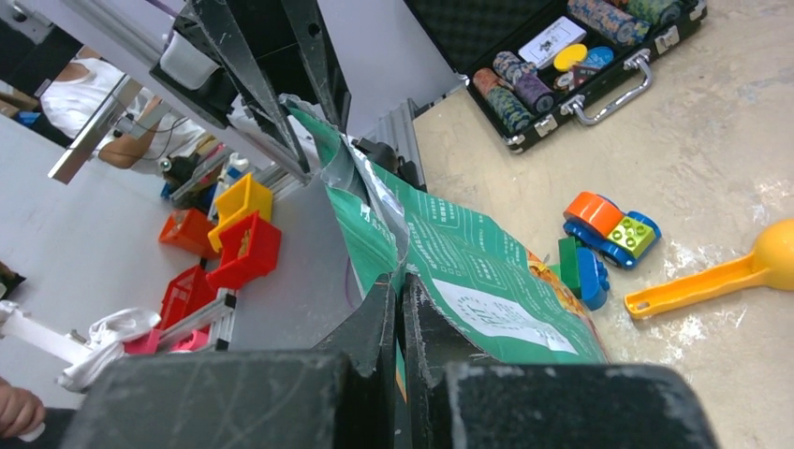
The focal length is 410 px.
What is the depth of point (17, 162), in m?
2.30
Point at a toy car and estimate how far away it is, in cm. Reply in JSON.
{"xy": [621, 234], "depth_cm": 42.4}
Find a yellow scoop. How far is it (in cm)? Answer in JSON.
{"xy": [765, 267], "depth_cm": 34.8}
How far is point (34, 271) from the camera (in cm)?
211.1
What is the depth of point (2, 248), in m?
2.05
